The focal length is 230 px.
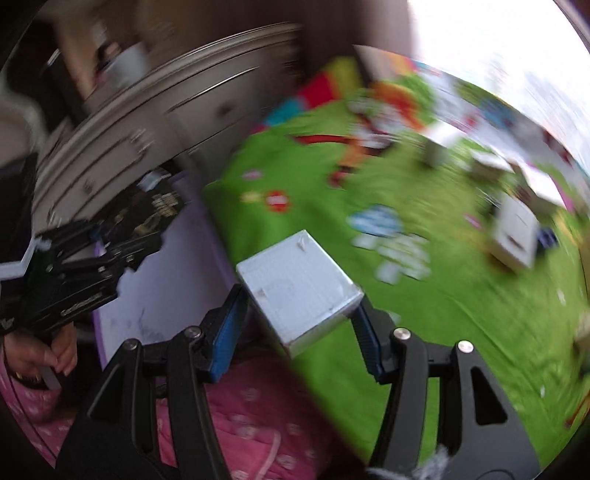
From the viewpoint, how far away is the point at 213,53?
31.2 centimetres

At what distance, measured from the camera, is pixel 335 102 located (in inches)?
12.82

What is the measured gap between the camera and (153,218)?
160 mm

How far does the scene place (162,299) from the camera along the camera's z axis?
0.35 meters

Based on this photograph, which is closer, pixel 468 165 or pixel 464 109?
pixel 468 165

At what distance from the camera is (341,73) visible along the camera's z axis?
30.4 centimetres

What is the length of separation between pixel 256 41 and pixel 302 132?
10.56 inches

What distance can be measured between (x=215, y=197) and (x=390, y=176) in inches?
9.40

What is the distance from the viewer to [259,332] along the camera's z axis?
23.0cm

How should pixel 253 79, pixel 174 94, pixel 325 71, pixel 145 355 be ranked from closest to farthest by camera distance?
pixel 145 355, pixel 325 71, pixel 174 94, pixel 253 79

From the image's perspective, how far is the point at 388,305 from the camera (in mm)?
187

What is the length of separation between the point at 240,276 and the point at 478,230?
26.8 cm

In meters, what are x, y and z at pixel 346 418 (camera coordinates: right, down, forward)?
(0.041, 0.155, 0.136)

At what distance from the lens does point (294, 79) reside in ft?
1.53

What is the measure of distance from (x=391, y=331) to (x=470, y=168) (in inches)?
12.23

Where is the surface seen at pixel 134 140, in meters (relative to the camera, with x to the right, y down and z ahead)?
(-0.350, -0.192, 0.366)

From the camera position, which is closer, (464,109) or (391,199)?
(391,199)
